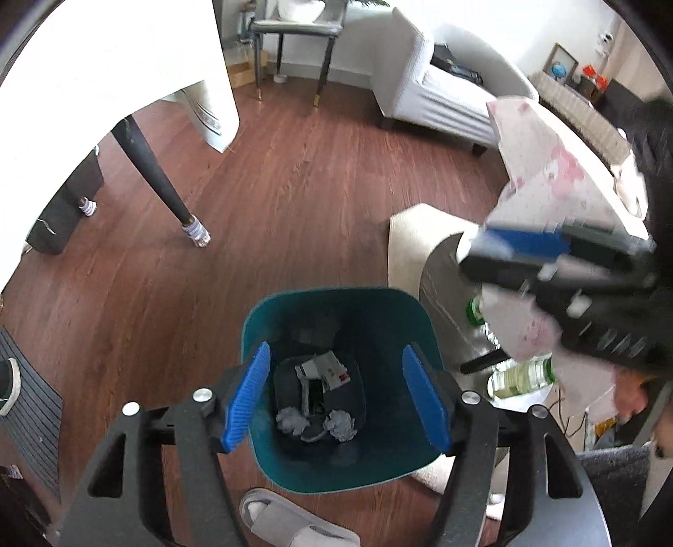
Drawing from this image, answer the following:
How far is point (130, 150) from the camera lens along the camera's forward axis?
0.947ft

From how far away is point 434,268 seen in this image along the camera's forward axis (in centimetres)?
53.5

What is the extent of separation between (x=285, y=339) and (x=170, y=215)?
1.772 feet

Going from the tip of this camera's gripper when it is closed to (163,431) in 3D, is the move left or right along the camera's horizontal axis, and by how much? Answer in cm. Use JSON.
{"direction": "left", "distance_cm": 5.6}

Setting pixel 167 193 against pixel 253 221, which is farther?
pixel 253 221

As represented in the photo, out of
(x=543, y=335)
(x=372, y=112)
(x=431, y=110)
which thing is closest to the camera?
(x=543, y=335)

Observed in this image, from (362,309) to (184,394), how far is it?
1.380 feet

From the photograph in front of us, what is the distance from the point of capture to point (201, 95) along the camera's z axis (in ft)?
0.915

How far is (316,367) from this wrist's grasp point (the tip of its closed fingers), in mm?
403

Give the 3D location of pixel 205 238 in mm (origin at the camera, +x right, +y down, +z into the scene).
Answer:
(-331, -104, 604)

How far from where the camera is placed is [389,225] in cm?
74.6

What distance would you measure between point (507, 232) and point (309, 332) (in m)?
0.342

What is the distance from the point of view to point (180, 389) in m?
0.445

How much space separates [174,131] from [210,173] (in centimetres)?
43.7

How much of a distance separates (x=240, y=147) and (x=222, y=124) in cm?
56.7

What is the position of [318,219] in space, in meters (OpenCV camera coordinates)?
(-0.046, -0.168, 0.713)

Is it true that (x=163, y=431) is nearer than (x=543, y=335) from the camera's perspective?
Yes

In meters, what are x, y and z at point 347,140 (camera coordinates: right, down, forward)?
(0.053, -0.557, 0.938)

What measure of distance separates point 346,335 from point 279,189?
504 mm

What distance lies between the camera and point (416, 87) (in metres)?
0.773

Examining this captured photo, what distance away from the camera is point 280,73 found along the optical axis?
1242 millimetres

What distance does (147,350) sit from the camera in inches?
18.21

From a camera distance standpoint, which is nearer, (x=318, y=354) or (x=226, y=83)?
(x=226, y=83)

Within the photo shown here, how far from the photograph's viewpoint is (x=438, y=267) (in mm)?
537

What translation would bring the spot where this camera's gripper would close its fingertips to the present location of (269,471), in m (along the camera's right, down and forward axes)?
(-0.066, 0.160, 0.073)

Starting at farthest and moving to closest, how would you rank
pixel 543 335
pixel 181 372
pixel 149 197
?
pixel 149 197 → pixel 181 372 → pixel 543 335

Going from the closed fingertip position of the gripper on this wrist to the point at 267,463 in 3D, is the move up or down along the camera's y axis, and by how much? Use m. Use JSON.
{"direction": "down", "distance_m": 0.161}
